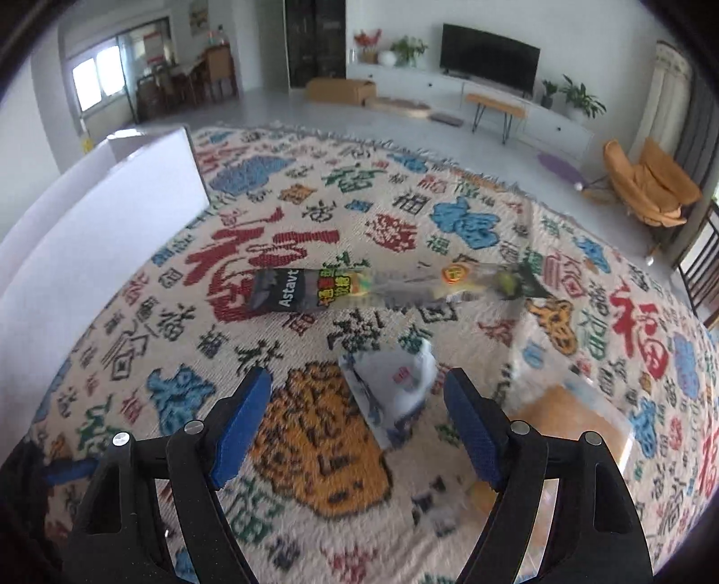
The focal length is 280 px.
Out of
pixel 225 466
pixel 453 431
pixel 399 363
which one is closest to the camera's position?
pixel 225 466

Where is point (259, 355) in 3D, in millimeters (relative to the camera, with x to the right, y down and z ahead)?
(-61, 36, 166)

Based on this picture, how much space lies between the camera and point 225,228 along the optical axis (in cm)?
24.2

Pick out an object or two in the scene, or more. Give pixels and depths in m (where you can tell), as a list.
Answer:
- small white triangular pouch (396, 391): 0.151 m
- bagged bread loaf (571, 418)

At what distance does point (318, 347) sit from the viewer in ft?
0.56

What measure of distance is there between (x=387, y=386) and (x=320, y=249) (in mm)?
122

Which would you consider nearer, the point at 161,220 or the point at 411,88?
the point at 161,220

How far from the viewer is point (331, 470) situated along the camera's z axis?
12.6cm

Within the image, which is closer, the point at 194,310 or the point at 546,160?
the point at 194,310

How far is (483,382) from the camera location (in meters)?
0.15

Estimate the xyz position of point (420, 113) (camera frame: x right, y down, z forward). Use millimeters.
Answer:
(534, -1525, 1895)

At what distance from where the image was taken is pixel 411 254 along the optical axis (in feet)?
0.72

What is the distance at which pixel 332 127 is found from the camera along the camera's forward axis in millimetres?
1752

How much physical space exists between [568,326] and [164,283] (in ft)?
1.12

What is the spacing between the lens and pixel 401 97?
2061mm

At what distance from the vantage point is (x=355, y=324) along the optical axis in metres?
0.18

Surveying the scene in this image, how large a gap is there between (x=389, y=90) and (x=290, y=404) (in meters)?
2.79

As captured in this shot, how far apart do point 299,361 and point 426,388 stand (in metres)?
0.08
